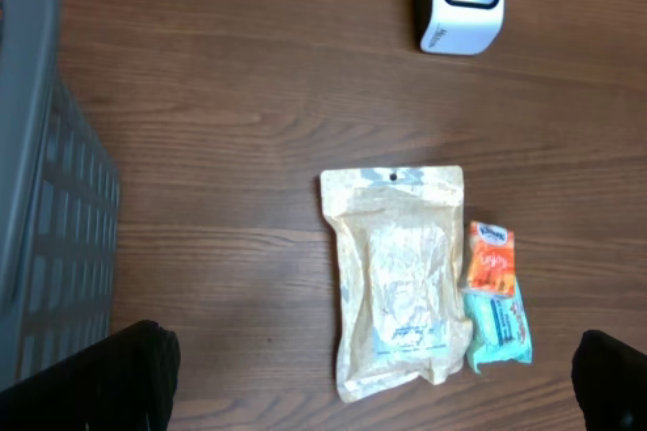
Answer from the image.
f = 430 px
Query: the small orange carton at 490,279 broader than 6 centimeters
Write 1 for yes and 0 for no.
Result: 0
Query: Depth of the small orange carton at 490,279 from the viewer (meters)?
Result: 0.436 meters.
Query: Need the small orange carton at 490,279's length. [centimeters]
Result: 7.2 centimeters.
